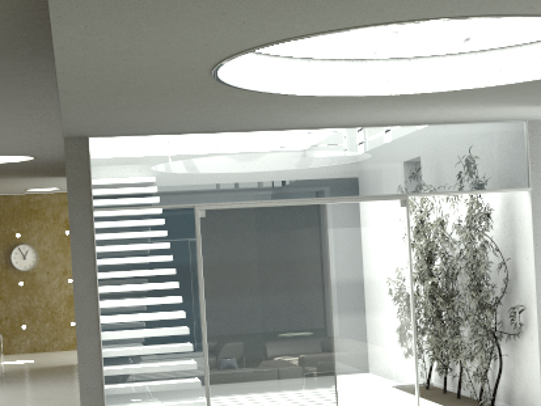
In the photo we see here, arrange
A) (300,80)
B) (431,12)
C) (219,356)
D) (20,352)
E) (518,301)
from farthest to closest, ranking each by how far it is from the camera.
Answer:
(20,352)
(518,301)
(219,356)
(300,80)
(431,12)

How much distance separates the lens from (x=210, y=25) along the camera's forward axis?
5325mm

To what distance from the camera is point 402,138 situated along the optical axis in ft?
32.2

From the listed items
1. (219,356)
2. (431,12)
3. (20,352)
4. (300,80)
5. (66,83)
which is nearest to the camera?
(431,12)

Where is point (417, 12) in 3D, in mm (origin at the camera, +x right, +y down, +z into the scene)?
(660, -853, 5289)

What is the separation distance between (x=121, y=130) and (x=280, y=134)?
4.46 feet

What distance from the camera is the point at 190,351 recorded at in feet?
30.9

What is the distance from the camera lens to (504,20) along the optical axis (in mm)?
6999

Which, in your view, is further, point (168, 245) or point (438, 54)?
point (168, 245)

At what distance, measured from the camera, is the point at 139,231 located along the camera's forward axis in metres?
9.40

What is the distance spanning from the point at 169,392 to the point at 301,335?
118 cm

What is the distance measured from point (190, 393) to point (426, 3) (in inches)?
200

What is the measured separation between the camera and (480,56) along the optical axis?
777 cm

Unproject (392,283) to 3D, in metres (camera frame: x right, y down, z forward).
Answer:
(1.02, 0.67, 9.67)

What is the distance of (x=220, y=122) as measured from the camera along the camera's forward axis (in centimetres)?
895

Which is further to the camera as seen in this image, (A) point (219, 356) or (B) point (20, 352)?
(B) point (20, 352)

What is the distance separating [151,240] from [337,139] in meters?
1.76

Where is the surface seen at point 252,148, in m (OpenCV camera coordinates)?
(-0.15, -0.44, 9.59)

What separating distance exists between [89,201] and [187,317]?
4.02 feet

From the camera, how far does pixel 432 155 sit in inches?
387

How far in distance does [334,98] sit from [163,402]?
2.99 metres

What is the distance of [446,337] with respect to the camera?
1130 centimetres
